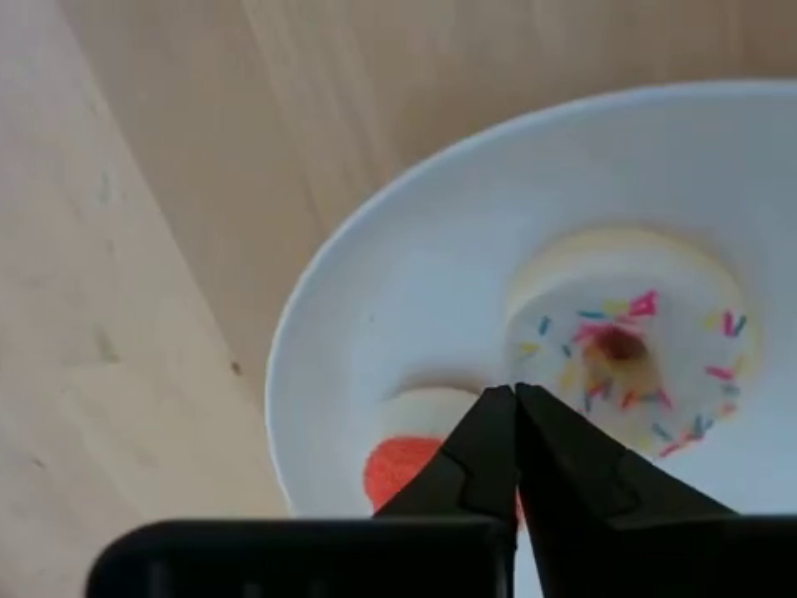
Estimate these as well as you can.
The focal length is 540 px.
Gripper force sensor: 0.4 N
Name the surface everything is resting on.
a light wooden tabletop

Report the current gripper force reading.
0.4 N

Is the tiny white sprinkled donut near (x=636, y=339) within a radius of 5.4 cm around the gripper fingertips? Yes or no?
Yes.

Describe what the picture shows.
A black gripper reaches over a white plate holding a white donut with colourful sprinkles and a partly hidden red-and-white object.

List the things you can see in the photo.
sprinkled toy donut, red-and-white object, white plate, black gripper

